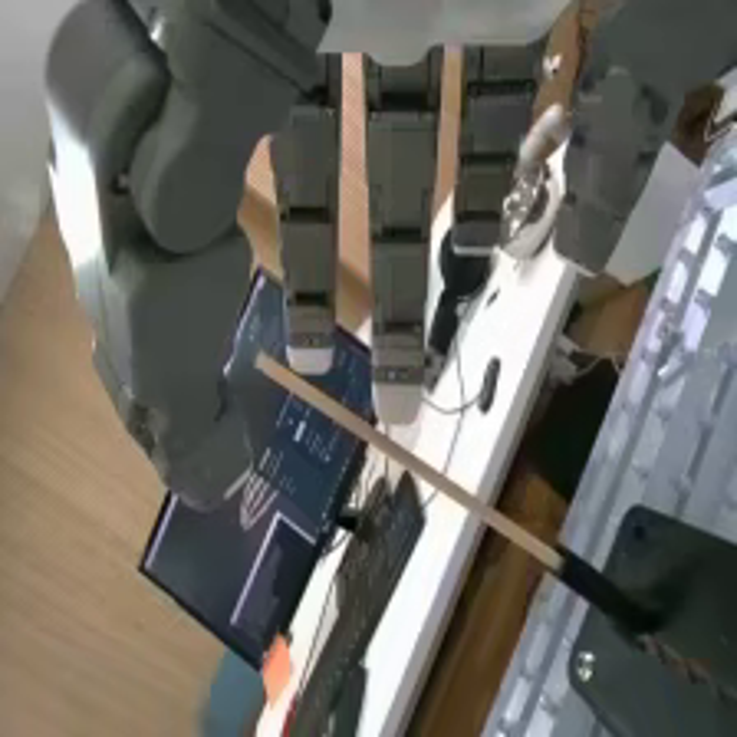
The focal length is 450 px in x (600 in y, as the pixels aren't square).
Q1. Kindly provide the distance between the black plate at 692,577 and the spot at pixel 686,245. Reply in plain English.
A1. They're about 159mm apart.

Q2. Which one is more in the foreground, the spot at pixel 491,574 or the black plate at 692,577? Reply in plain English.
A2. The black plate at 692,577 is in front.

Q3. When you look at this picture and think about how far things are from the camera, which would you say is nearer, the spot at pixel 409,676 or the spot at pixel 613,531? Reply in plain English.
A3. The spot at pixel 613,531.

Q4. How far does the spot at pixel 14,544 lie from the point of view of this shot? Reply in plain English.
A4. Close to 2459mm.

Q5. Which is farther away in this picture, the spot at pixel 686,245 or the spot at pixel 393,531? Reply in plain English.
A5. The spot at pixel 393,531 is further away.

